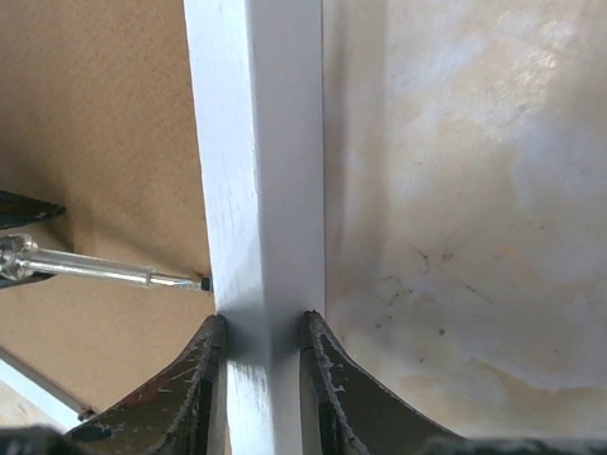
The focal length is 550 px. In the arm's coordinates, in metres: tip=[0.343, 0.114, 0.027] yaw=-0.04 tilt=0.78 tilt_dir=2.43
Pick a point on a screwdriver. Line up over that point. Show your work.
Screwdriver: pixel (10, 255)
Spot straight below the gripper: (301, 300)
Offset right in the image ≈ -0.088 m
Offset up in the image ≈ 0.003 m
Image right, in the arm's axes = (cos(yaw), sin(yaw)) = (cos(-0.04), sin(-0.04)) = (0.999, -0.040)
Image up, in the arm's axes = (-sin(yaw), cos(yaw)) = (0.040, 0.999)
Move = offset right × image right + offset up × image up = -0.088 × (0.999, -0.040) + 0.003 × (0.040, 0.999) = (-0.088, 0.007) m
Goal = tip + move = (0.343, 0.114) + (-0.088, 0.007) = (0.255, 0.121) m
Length of the move = √((-0.088)² + 0.007²) = 0.088 m
Already lined up (within 0.02 m)? 0.088 ≥ 0.02, so no
